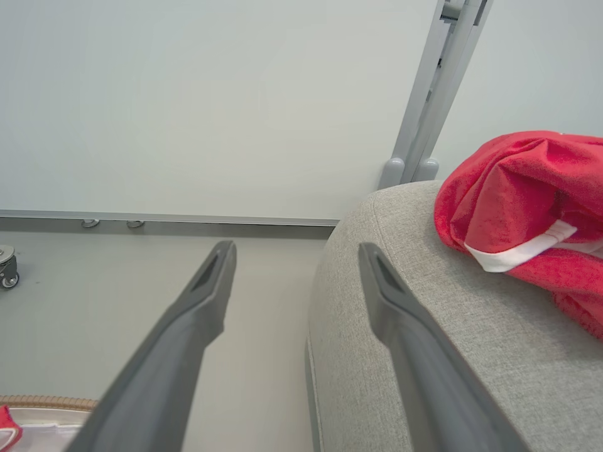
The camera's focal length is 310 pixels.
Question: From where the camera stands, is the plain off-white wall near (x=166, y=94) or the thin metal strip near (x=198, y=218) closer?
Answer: the plain off-white wall

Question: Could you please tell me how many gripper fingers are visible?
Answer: Two gripper fingers are visible.

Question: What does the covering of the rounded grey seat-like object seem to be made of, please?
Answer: It seems to be made of woven fabric.

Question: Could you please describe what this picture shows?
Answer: A gripper's view shows a crumpled red cloth with white trim on a rounded grey upholstered surface, with pale panels and a grey floor behind and part of a container at the lower left.

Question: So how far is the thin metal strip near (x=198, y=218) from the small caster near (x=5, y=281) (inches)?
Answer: 15.1 inches

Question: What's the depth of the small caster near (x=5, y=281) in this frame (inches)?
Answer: 21.4 inches

